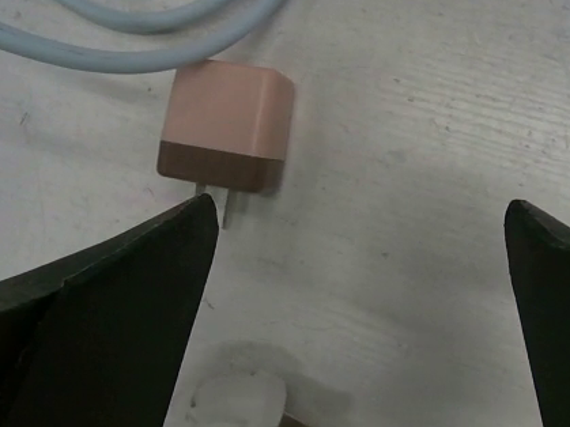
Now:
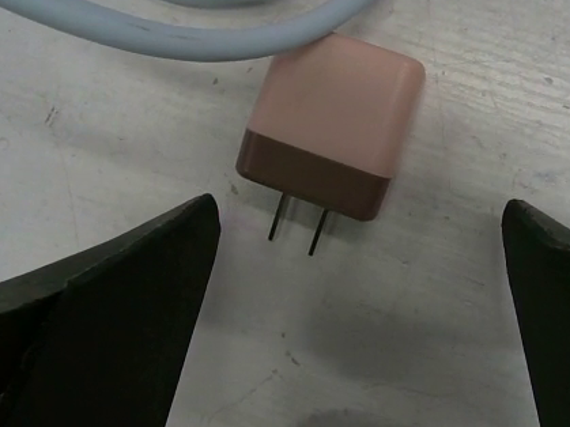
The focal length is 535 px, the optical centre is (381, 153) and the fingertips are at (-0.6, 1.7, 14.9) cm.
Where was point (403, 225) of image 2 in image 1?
[290, 195]
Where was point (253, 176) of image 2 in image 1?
[168, 173]
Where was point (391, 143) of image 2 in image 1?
[264, 136]
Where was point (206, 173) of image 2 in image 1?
[144, 161]
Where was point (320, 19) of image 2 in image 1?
[211, 40]
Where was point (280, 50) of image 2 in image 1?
[182, 68]
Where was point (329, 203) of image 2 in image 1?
[227, 185]
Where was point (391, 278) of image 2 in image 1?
[282, 237]
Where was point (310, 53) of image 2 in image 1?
[201, 70]
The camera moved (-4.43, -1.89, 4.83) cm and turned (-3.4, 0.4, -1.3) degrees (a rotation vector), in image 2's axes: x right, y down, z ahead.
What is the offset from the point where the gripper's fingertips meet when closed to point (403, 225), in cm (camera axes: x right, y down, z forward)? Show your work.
Match in image 1: (290, 195)
Lens distortion: small
Without the rotation = (290, 195) rotated by (3.4, -0.4, 1.3) degrees = (286, 161)
Disparity in x = 286 - 403 = -117 px
Pixels from centre = 286 - 381 = -95 px
Depth = (focal length * move right - pixels from centre * move ahead) / disparity = (535 * (-4.43) - (-95) * 4.83) / (-117) = (-2370.05 - (-458.85)) / (-117) = -1911.2 / (-117) = 16.3 cm
Right of the camera = (x - centre x) * depth / focal length = (403 - 381) * 16.3 / 535 = 0.7 cm
Down from the camera = (y - centre y) * depth / focal length = (225 - 153) * 16.3 / 535 = 2.2 cm
Offset = (right, down, depth) - fingertips = (0.7, 2.2, 16.3) - (-0.6, 1.7, 14.9) = (1.3, 0.5, 1.4) cm
Would closing now pinch that exact spot? maybe
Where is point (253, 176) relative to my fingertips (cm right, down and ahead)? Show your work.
Match in image 1: (168, 173)
Lens distortion: small
Without the rotation = (168, 173) rotated by (3.4, -0.4, 1.3) degrees = (164, 136)
Disparity in x = 164 - 253 = -89 px
Pixels from centre = 164 - 381 = -217 px
Depth = (focal length * move right - pixels from centre * move ahead) / disparity = (535 * (-4.43) - (-217) * 4.83) / (-89) = (-2370.05 - (-1048.11)) / (-89) = -1321.94 / (-89) = 14.9 cm
Right of the camera = (x - centre x) * depth / focal length = (253 - 381) * 14.9 / 535 = -3.6 cm
Down from the camera = (y - centre y) * depth / focal length = (176 - 153) * 14.9 / 535 = 0.6 cm
Offset = (right, down, depth) - fingertips = (-3.6, 0.6, 14.9) - (-0.6, 1.7, 14.9) = (-3.0, -1.1, 0.0) cm
Would closing now pinch that exact spot? maybe
